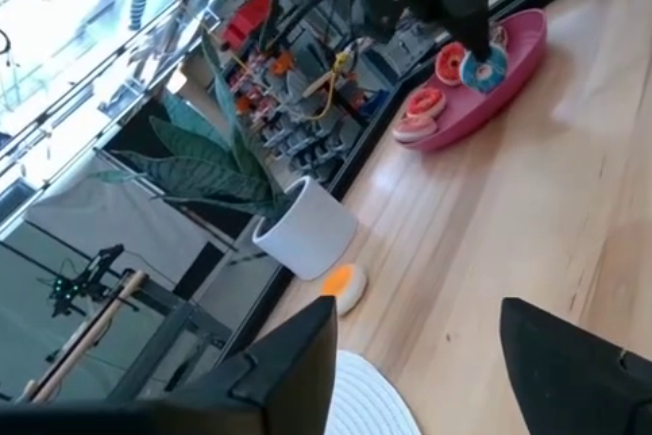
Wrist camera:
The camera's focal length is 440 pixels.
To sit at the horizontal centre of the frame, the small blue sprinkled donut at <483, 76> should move left.
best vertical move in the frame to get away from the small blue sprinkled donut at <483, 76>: down
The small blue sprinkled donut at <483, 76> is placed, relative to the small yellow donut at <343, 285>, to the right in this shot.
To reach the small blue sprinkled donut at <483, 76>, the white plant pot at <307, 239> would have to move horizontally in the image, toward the right.
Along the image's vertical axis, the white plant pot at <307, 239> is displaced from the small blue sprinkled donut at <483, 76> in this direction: down.
